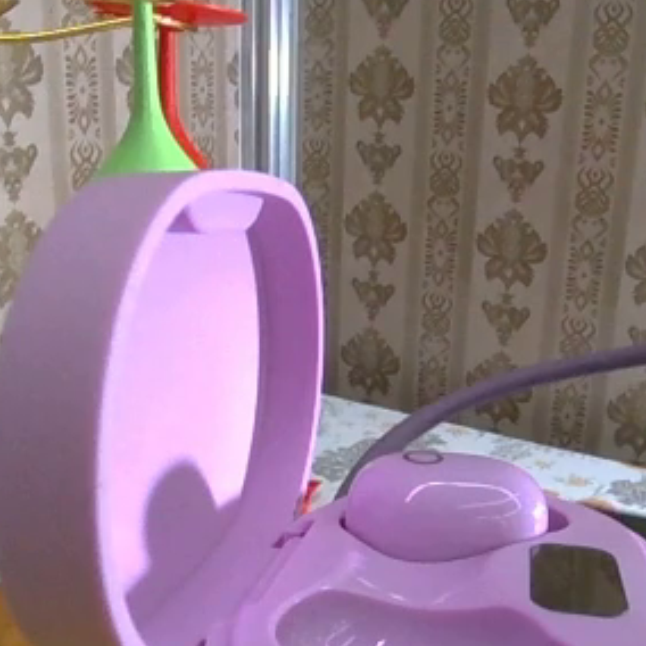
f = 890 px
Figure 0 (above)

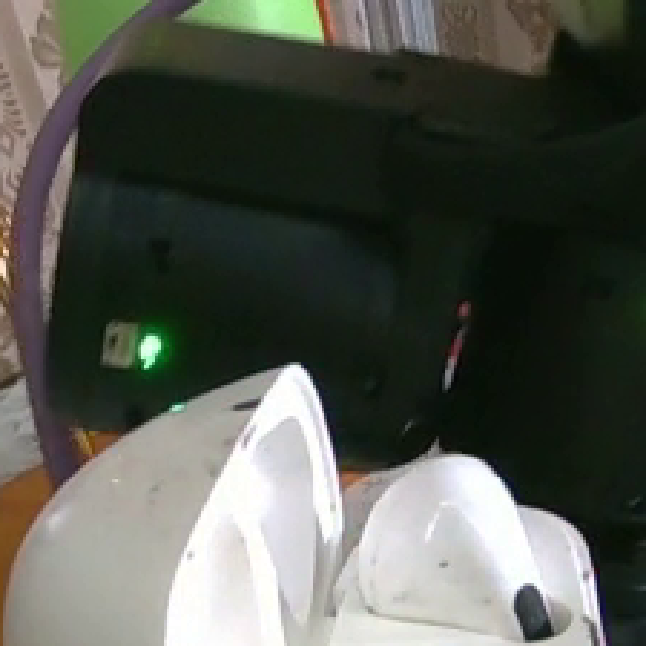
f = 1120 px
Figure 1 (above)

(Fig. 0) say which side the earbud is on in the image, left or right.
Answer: Right.
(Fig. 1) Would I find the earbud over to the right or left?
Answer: Right.
